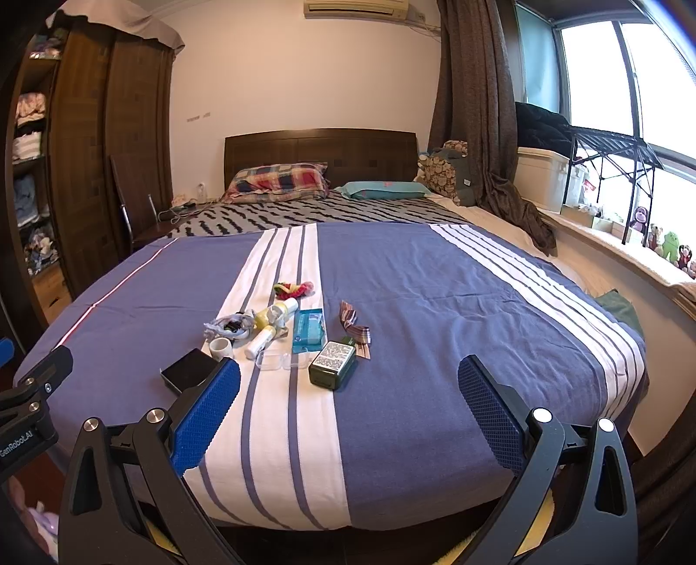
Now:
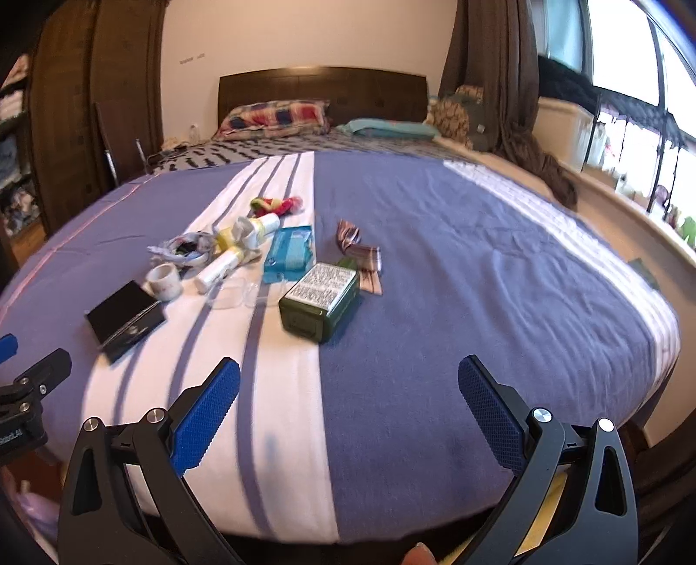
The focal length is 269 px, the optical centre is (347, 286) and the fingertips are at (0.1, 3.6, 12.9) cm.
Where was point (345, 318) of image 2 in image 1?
[347, 375]
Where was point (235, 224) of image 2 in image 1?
[270, 311]
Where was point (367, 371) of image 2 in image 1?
[360, 405]
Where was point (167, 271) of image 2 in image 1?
[224, 344]
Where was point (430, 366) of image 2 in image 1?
[398, 402]
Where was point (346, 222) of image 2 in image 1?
[346, 304]
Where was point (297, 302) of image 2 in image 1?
[319, 367]
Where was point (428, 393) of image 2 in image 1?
[396, 417]
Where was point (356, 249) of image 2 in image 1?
[353, 329]
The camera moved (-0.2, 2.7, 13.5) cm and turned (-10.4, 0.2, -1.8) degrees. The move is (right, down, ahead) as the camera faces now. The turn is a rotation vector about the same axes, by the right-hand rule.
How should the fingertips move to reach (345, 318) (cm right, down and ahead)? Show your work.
Match in image 1: (347, 375)
Lens distortion: small
With the camera's turn undone = (347, 375) rotated by (10.4, -0.2, 1.8) degrees = (344, 323)
Disparity in y = 323 - 318 = 5 px, too small to triangulate
Estimated depth ≈ 20.3 cm
Right of the camera = (x - centre x) * depth / focal length = (345 - 347) * 20.3 / 269 = -0.2 cm
Down from the camera = (y - centre y) * depth / focal length = (318 - 286) * 20.3 / 269 = 2.4 cm
Offset = (right, down, depth) - fingertips = (-0.2, 2.4, 20.3) - (0.1, 3.6, 12.9) = (-0.3, -1.2, 7.4) cm
If I closed now, would that point be between the fingertips? no
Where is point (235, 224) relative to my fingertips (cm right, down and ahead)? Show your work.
Match in image 1: (270, 311)
Lens distortion: too large to triangulate
Estimated depth ≈ 26.4 cm
Right of the camera ≈ -12.0 cm
Down from the camera ≈ -6.7 cm
Offset = (right, down, depth) - fingertips = (-12.0, -6.7, 26.4) - (0.1, 3.6, 12.9) = (-12.1, -10.3, 13.5) cm
If I closed now, would that point be between the fingertips? no
